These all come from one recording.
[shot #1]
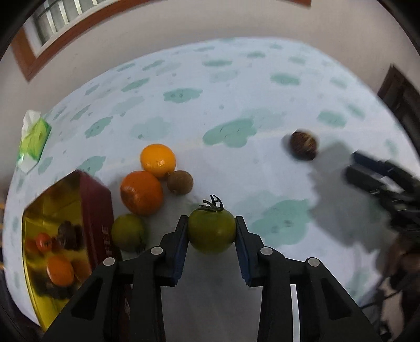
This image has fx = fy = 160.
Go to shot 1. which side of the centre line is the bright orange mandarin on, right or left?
left
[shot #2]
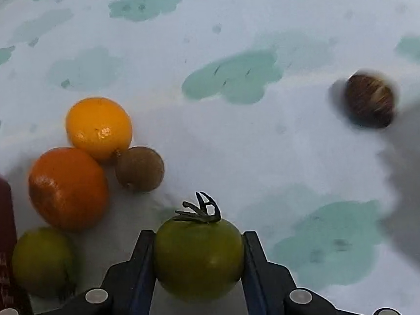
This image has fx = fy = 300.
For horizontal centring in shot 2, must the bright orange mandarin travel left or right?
right
